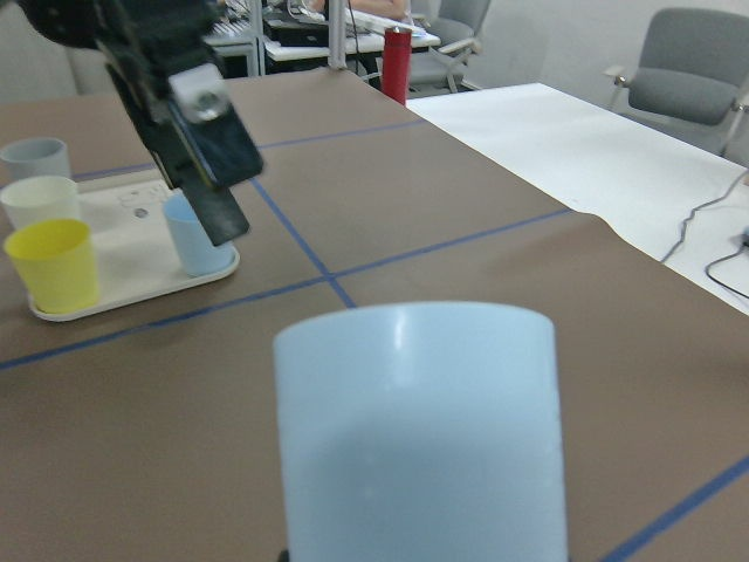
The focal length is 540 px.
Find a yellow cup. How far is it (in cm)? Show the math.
Location: (50, 252)
Edges: (42, 221), (65, 313)
Span in the image = √((65 - 42)² + (313 - 221)²) = 95 px
True span ≈ 9.8 cm
Depth = focal length × true span / span in the image = 540 × 9.8 / 95 = 55.7 cm
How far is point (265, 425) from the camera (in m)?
0.467
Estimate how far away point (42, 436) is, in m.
0.447
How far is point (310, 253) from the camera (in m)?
0.686
